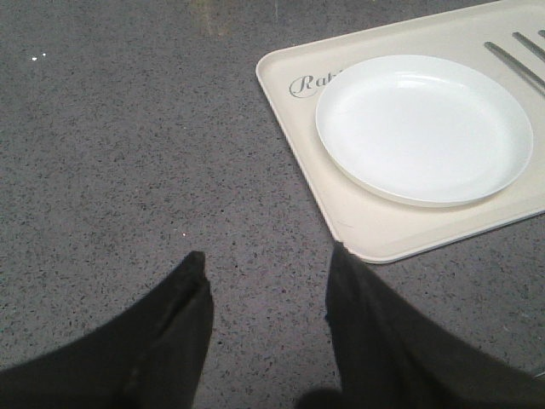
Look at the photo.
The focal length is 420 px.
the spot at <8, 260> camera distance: 0.324 metres
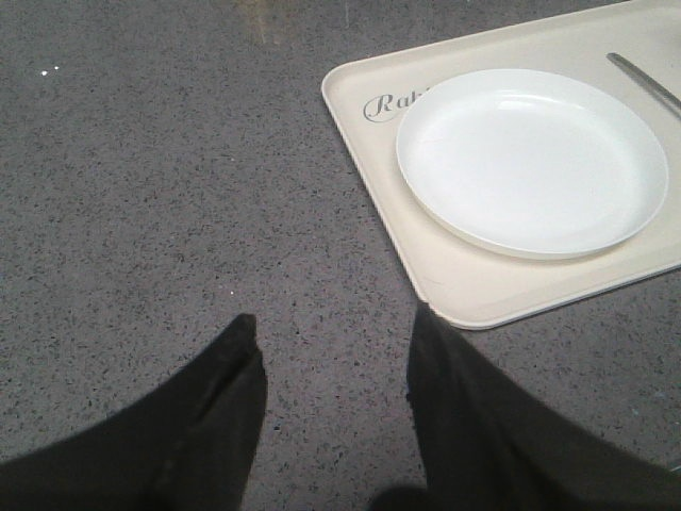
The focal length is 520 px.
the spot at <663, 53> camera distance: 0.467 metres
